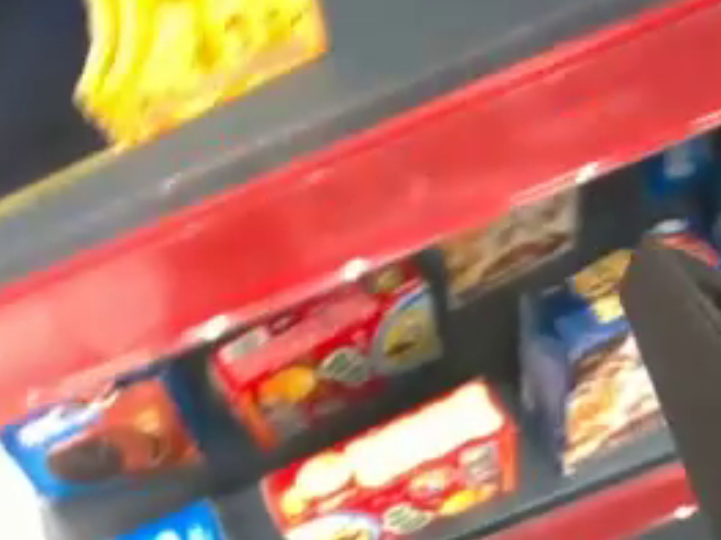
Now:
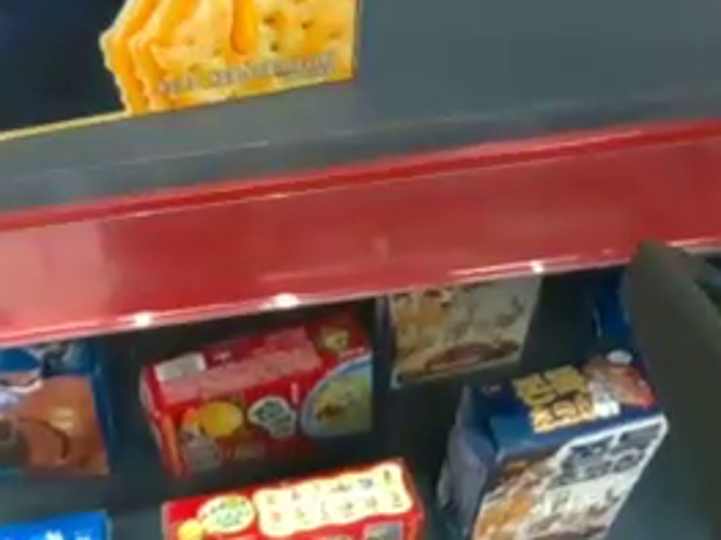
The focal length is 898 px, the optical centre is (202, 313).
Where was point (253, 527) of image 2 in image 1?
[352, 481]
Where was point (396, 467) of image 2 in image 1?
[477, 387]
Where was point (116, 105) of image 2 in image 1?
[110, 140]
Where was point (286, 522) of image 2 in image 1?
[382, 469]
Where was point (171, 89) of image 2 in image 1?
[157, 112]
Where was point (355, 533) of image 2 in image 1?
[452, 462]
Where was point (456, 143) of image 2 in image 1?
[444, 88]
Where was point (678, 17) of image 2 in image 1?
out of view
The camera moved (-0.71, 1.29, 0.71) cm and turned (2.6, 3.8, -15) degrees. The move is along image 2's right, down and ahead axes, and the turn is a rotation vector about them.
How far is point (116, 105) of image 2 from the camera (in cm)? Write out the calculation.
Match in image 1: (110, 140)
Lens distortion: small
With the camera's turn undone = (110, 140) rotated by (-2.6, -3.8, 15) degrees = (94, 155)
Disparity in y = 155 - 105 = 50 px
Pixels from centre = 155 - 313 = -158 px
Depth = (focal length * move down - pixels from centre * move ahead) / disparity = (898 * 1.29 - (-158) * 0.71) / 50 = (1158.42 - (-112.18)) / 50 = 1270.6 / 50 = 25.4 cm
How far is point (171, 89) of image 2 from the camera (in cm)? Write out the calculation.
Match in image 1: (157, 112)
Lens distortion: small
With the camera's turn undone = (157, 112) rotated by (-2.6, -3.8, 15) degrees = (146, 141)
Disparity in y = 141 - 89 = 52 px
Pixels from centre = 141 - 313 = -172 px
Depth = (focal length * move down - pixels from centre * move ahead) / disparity = (898 * 1.29 - (-172) * 0.71) / 52 = (1158.42 - (-122.12)) / 52 = 1280.54 / 52 = 24.6 cm
